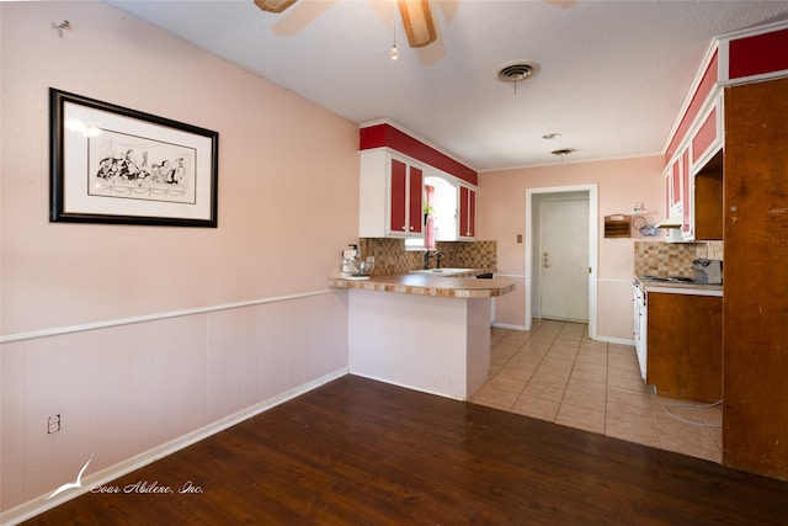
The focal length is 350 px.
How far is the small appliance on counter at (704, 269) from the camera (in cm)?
298.6
